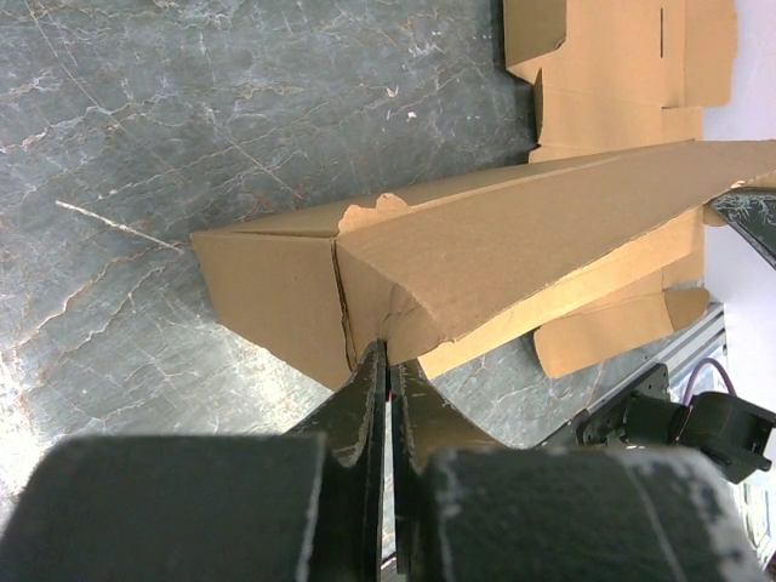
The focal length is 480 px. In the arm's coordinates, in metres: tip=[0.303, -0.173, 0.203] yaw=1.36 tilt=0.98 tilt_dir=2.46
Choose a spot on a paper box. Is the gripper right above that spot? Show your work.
Paper box: at (445, 269)
Going straight down, the gripper lands at: (336, 342)
Gap right in the image ≈ 0.008 m
Gap up in the image ≈ 0.026 m
Image right, in the arm's axes = (cos(yaw), sin(yaw)) = (cos(1.36), sin(1.36)) = (0.209, 0.978)
Image up, in the arm's axes = (-sin(yaw), cos(yaw)) = (-0.978, 0.209)
Move = gap right * image right + gap up * image up = 0.008 * (0.209, 0.978) + 0.026 * (-0.978, 0.209) = (-0.024, 0.013) m
Target = tip + move = (0.303, -0.173) + (-0.024, 0.013) = (0.279, -0.160) m
Distance to move = sqrt((-0.024)^2 + 0.013^2) = 0.027 m
Lined up (within 0.02 m)? 0.027 >= 0.02, so no
